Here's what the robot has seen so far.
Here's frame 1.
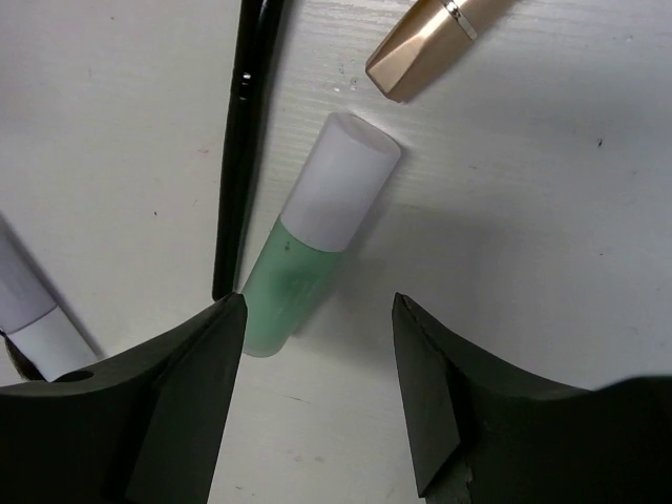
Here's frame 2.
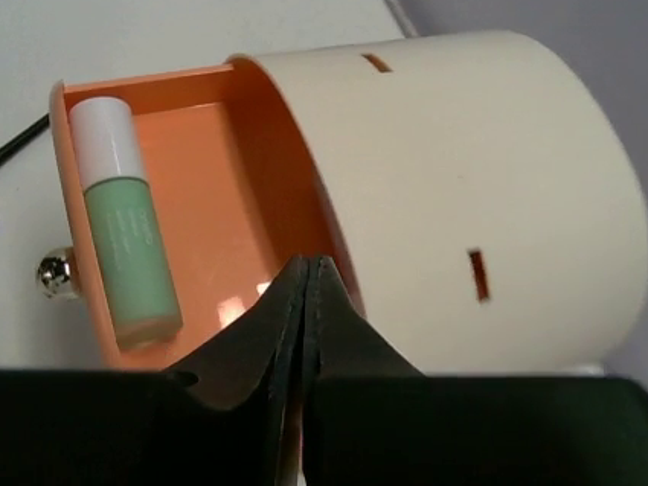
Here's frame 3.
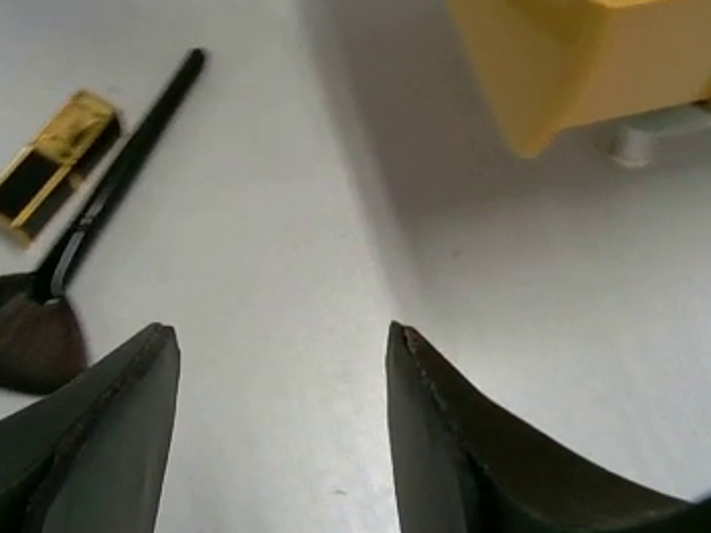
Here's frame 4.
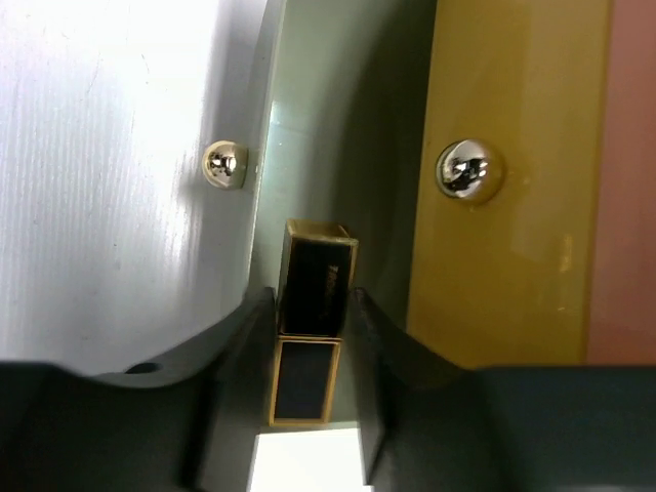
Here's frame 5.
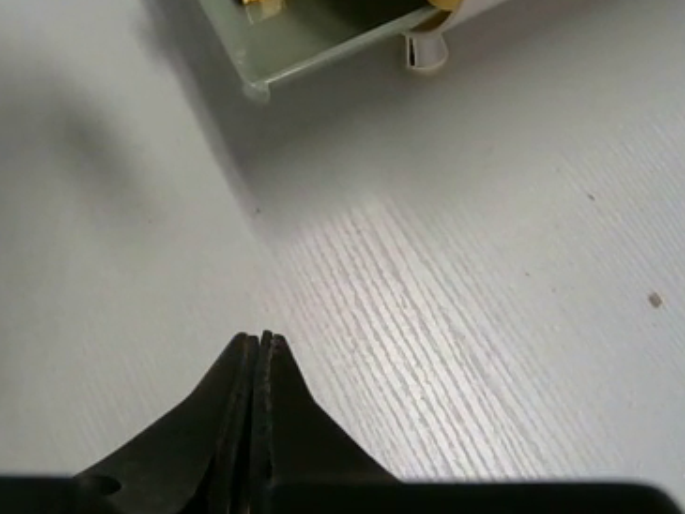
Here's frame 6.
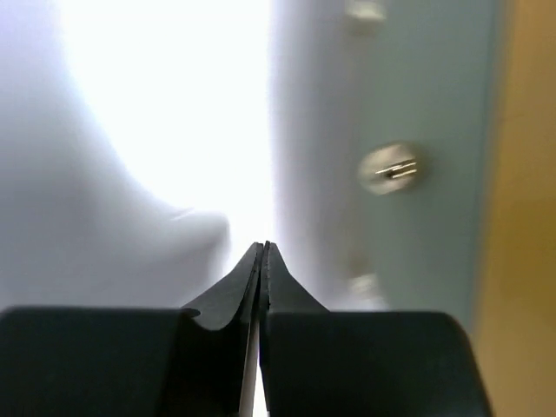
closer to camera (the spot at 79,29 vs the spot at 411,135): The spot at 79,29
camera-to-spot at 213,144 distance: 17.1 centimetres
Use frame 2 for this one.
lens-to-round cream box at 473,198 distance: 25.3 centimetres
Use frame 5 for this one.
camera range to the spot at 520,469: 31.5 centimetres
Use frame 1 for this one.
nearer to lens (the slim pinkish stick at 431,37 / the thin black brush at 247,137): The slim pinkish stick
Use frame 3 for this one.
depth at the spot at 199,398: 33.6 centimetres
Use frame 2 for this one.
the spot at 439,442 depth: 3.2 centimetres
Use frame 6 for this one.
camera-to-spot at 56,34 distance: 13.7 centimetres
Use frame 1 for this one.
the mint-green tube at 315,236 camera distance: 16.0 centimetres
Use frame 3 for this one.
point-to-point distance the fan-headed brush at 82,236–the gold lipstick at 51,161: 3.7 centimetres
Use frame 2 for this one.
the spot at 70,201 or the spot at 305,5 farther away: The spot at 305,5
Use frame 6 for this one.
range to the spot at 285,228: 19.7 centimetres
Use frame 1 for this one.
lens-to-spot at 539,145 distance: 14.9 centimetres
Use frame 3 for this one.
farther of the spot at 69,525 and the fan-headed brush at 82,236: The fan-headed brush at 82,236
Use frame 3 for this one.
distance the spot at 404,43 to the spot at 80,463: 36.1 centimetres
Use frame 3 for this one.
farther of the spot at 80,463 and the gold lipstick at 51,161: The gold lipstick at 51,161
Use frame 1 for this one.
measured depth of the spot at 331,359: 22.5 centimetres
